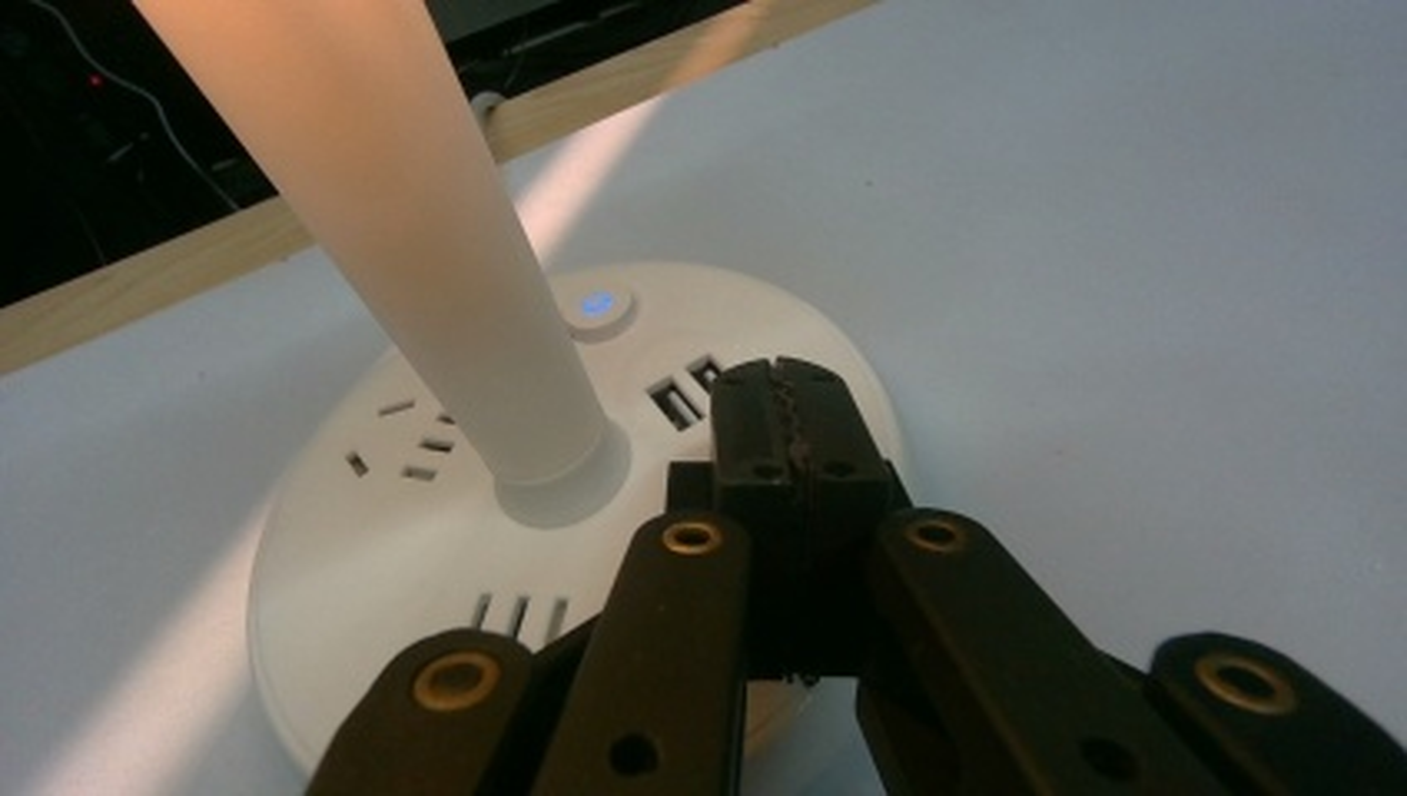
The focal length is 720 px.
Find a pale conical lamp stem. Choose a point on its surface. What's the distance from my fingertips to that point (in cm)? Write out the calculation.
Where the fingertips would meet: at (765, 446), depth ≈ 11.4 cm
Pale conical lamp stem: at (323, 74), depth ≈ 6.6 cm
Forward = object depth - fingertip depth = 6.6 - 11.4 = -4.8 cm
Right of the fingertips ≈ -4.5 cm
Down from the fingertips ≈ -3.7 cm
Total distance = √(forward² + right² + down²) = √((-4.8)² + (-4.5)² + (-3.7)²) = 7.5 cm
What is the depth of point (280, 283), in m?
0.245
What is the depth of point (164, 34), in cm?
6.3
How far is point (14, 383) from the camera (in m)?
0.237
